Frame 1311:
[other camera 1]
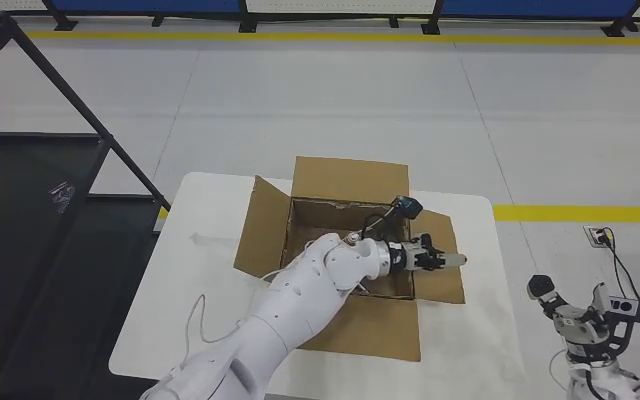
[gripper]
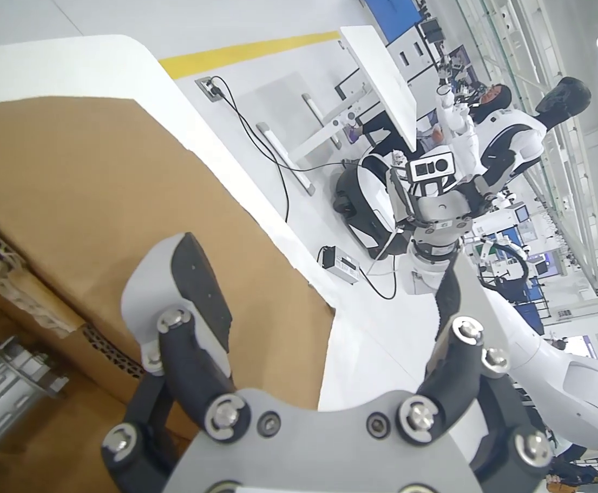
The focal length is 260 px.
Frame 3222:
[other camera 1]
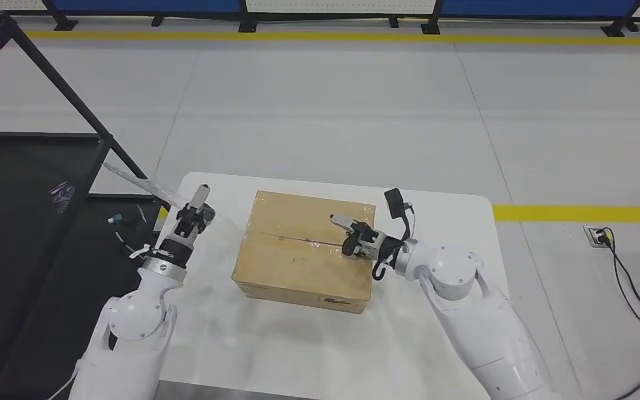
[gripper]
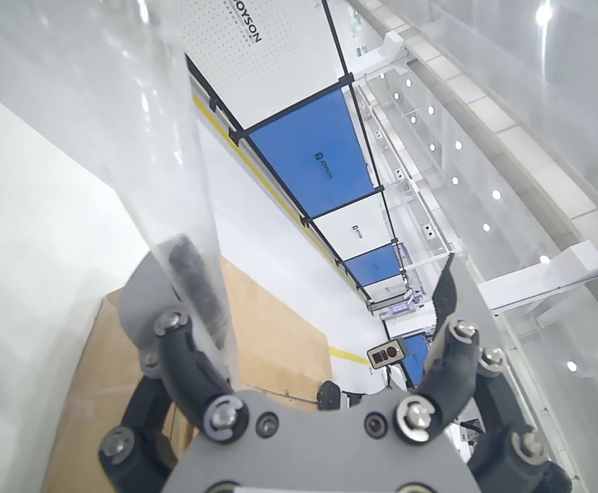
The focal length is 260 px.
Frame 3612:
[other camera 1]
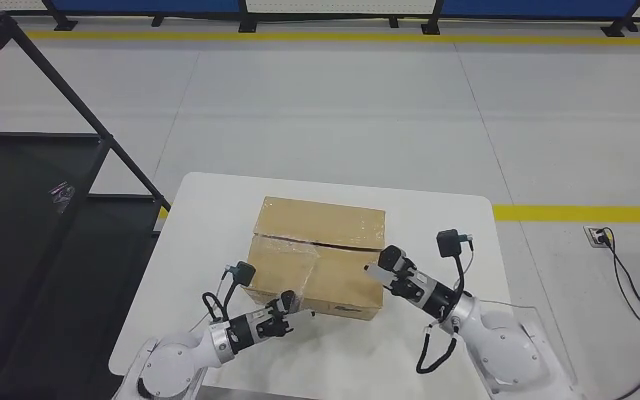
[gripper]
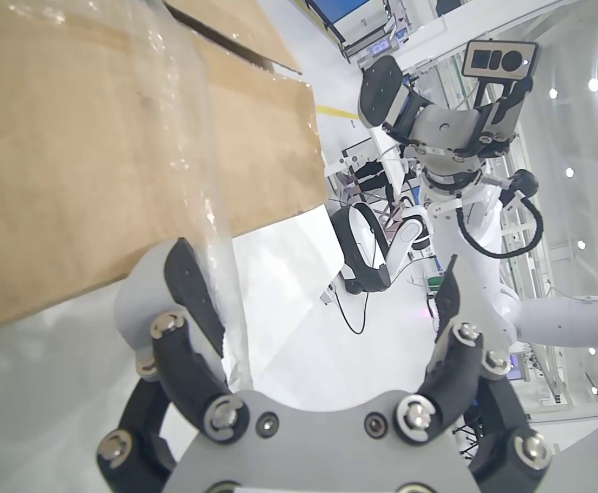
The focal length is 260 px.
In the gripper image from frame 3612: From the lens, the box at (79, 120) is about 0.1 meters away.
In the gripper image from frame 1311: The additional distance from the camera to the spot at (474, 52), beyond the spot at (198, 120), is 5.6 meters.
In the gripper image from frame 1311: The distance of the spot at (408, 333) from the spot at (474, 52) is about 8.0 meters.
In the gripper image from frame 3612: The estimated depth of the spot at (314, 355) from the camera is 1.5 meters.
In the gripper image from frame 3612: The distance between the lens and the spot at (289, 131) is 0.2 meters.
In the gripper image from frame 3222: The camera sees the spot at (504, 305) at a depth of 6.0 meters.
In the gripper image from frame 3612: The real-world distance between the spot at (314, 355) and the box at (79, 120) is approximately 1.6 meters.
